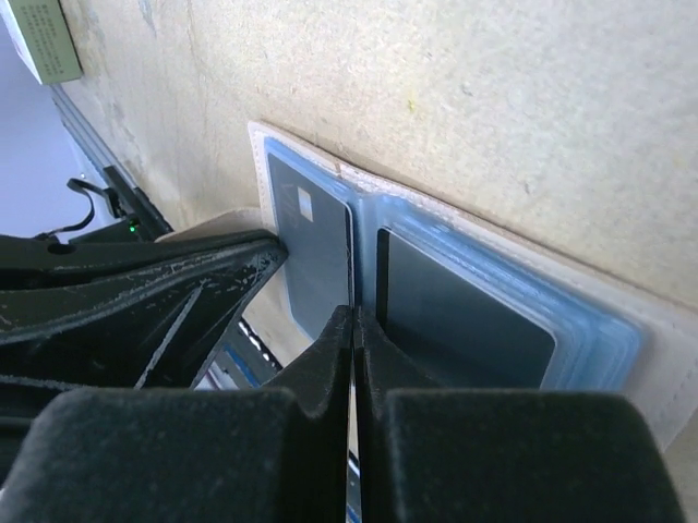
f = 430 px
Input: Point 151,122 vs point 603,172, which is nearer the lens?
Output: point 603,172
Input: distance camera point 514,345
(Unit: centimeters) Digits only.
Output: 10.7
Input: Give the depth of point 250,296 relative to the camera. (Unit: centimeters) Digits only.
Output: 18.2
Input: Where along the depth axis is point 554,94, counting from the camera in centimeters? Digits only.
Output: 7.7
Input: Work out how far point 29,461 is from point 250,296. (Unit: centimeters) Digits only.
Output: 15.2
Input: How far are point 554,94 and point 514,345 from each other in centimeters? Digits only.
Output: 5.9
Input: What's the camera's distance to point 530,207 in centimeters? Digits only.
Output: 9.1
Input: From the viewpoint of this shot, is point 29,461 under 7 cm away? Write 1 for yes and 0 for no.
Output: 1
